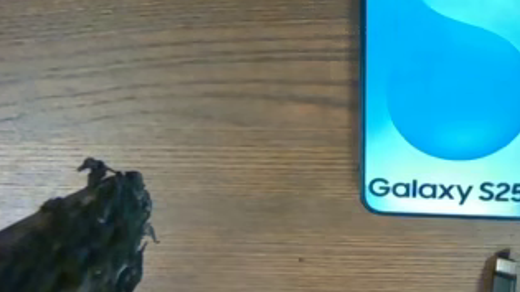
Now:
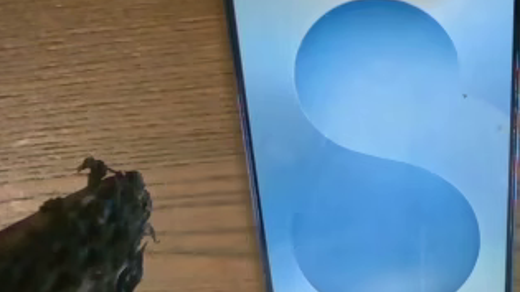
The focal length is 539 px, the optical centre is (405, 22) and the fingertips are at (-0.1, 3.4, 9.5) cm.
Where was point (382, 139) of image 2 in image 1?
[469, 8]
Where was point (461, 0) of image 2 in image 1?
out of view
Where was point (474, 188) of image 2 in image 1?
out of view
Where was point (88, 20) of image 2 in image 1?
out of view
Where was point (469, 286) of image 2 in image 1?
out of view
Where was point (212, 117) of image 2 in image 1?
out of view
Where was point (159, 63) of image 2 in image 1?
out of view
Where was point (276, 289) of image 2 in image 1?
[368, 133]
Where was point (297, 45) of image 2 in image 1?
out of view
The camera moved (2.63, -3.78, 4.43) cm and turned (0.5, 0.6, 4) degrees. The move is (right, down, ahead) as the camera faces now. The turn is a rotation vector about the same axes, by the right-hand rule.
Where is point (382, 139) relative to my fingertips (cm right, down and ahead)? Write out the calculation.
Match in image 1: (469, 8)
Lens distortion: small
With the camera's turn undone = (469, 8) rotated by (-0.5, -0.6, -4) degrees = (462, 8)
Parallax in y = 8 − 139 = -131 px
Pixels from centre = 8 − 22 = -14 px
Depth = (focal length × move down − pixels from centre × move ahead) / parallax = (539 × (-3.78) − (-14) × 4.43) / (-131) = (-2037.42 − (-62.02)) / (-131) = -1975.4 / (-131) = 15.1 cm
Right of the camera = (x − centre x) × depth / focal length = (382 − 405) × 15.1 / 539 = -0.6 cm
Down from the camera = (y − centre y) × depth / focal length = (139 − 22) × 15.1 / 539 = 3.3 cm
From the fingertips = (right, down, depth) − fingertips = (-0.6, 3.3, 15.1) − (-0.1, 3.4, 9.5) = (-0.5, -0.1, 5.6) cm
Between the fingers? no
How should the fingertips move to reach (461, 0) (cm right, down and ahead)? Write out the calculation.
Match in image 1: out of view, so can't triangulate
Depth by eye ≈ 13.8 cm
Right of the camera = (x − centre x) × depth / focal length = (461 − 405) × 13.8 / 539 = 1.4 cm
Down from the camera = (y − centre y) × depth / focal length = (0 − 22) × 13.8 / 539 = -0.6 cm
From the fingertips = (right, down, depth) − fingertips = (1.4, -0.6, 13.8) − (-0.1, 3.4, 9.5) = (1.5, -4.0, 4.3) cm
Between the fingers? no
